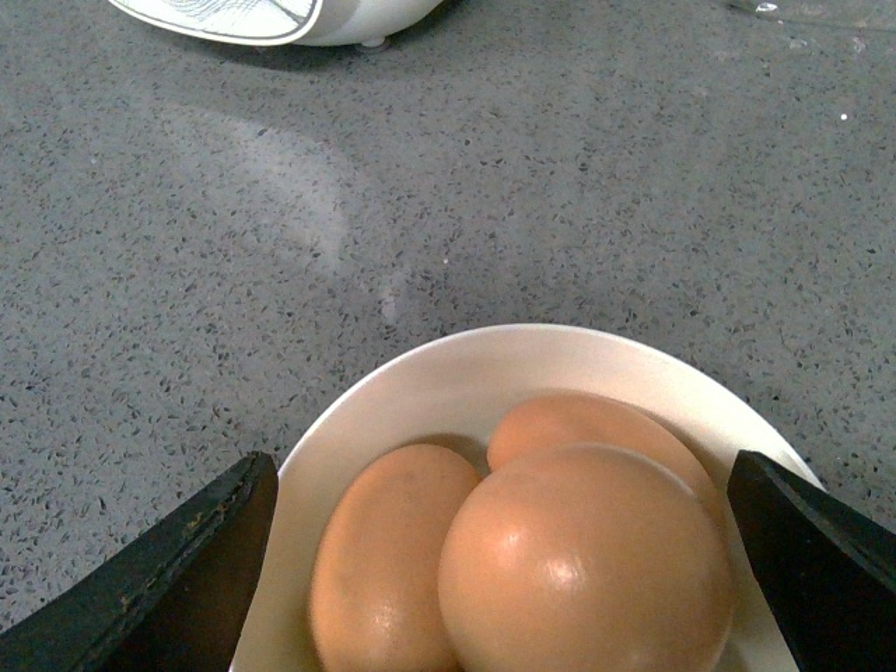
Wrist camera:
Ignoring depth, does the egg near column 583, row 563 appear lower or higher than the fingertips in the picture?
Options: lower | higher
lower
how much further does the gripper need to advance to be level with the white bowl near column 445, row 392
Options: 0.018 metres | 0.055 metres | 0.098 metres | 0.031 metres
0.031 metres
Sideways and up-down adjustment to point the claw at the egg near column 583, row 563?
Right by 0.012 metres, down by 0.000 metres.
